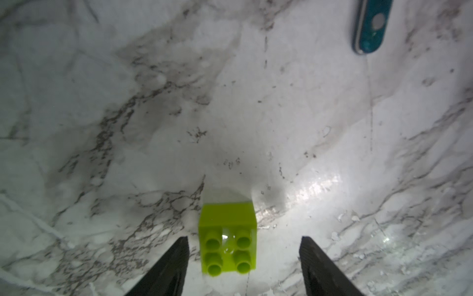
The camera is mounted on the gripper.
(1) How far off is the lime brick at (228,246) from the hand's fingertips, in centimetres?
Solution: Looks like 1.4 cm.
